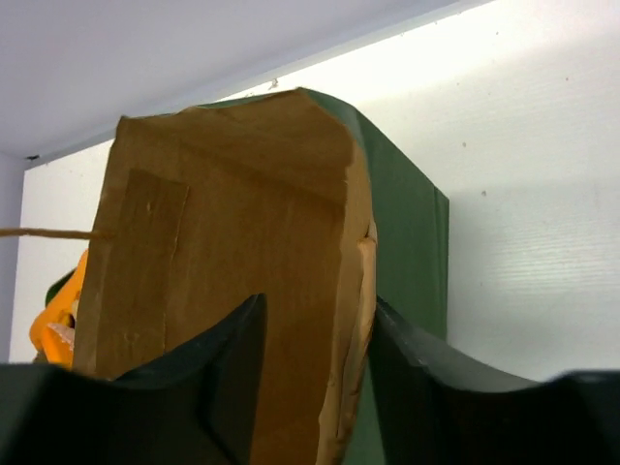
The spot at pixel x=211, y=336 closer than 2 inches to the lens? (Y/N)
N
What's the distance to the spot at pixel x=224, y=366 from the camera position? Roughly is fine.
approx. 4 inches
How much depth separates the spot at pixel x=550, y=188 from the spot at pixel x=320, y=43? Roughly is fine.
approx. 5 inches
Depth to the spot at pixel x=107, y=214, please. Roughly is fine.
approx. 7 inches
